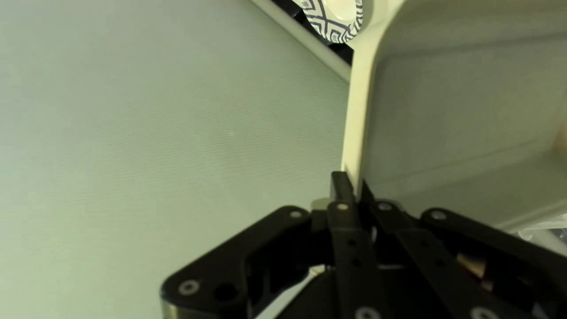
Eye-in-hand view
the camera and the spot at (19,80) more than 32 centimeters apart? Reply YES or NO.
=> YES.
